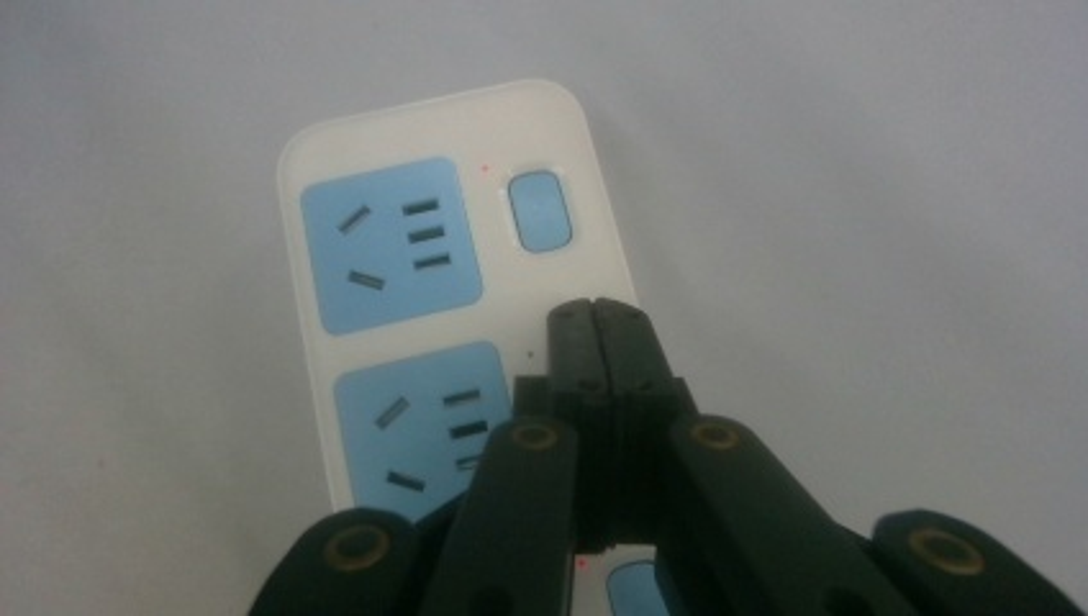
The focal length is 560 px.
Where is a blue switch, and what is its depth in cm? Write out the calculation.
Position in the image: (540, 211)
Opposite edges: (531, 174), (549, 249)
Apparent span = √((549 − 531)² + (249 − 174)²) = 77 px
Actual span ≈ 1.7 cm
Depth = focal length × actual span ÷ apparent span = 560 × 1.7 ÷ 77 = 12.4 cm
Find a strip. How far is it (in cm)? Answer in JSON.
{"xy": [440, 142], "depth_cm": 12.4}
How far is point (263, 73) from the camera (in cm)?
15.7
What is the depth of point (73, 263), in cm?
14.6
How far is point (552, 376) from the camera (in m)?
0.081
